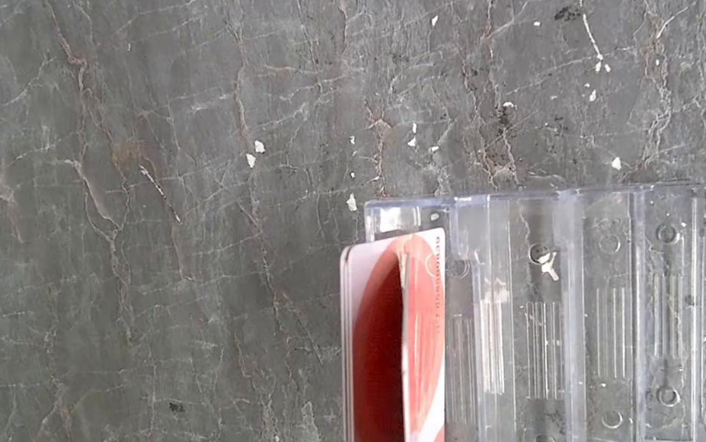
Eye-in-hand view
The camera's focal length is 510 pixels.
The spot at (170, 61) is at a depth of 26.4 cm.
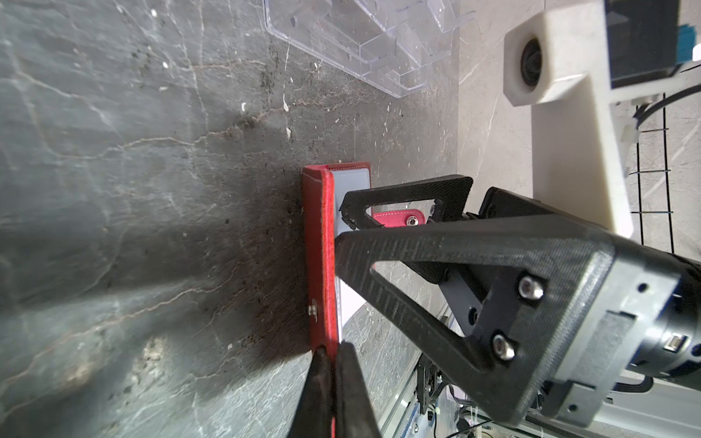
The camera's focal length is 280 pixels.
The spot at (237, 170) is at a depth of 11.5 cm.
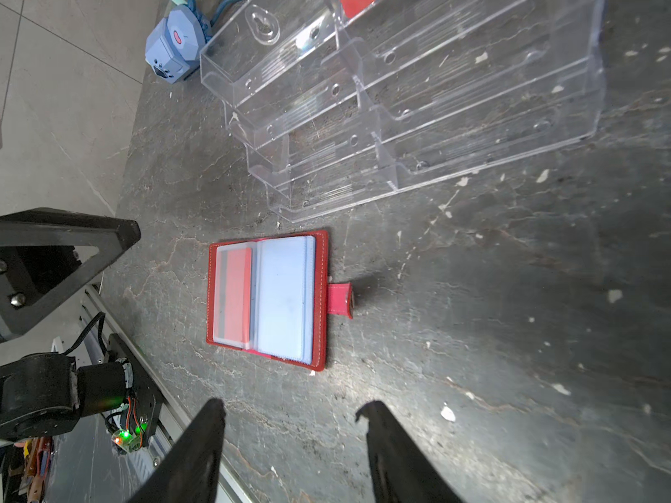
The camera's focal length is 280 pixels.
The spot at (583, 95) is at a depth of 16.3 cm.
